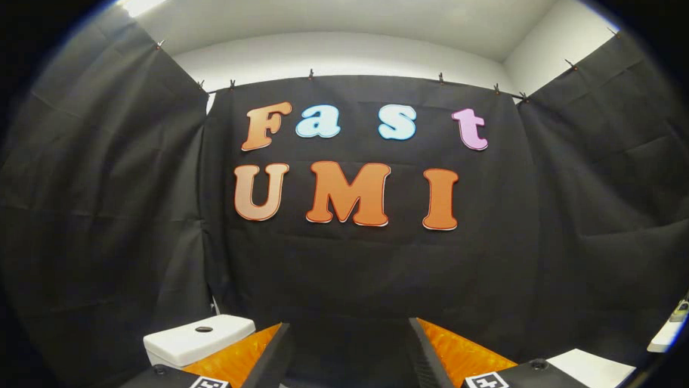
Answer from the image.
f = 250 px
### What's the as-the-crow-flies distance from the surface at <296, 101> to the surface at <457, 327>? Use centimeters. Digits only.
159.7

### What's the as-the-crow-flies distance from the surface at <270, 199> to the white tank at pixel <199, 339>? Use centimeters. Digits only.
82.8

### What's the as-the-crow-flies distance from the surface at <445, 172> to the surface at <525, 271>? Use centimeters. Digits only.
69.9

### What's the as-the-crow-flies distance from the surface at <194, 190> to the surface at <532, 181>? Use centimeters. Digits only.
187.3

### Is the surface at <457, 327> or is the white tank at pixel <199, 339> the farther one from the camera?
surface at <457, 327>

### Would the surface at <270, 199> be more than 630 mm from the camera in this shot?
Yes.

